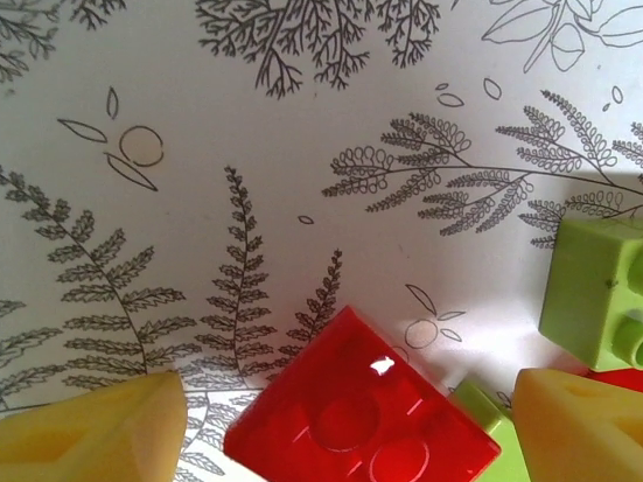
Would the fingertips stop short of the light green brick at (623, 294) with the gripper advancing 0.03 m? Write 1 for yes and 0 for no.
0
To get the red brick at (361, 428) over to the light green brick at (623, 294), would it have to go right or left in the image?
Right.
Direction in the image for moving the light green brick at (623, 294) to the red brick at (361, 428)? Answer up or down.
Down.
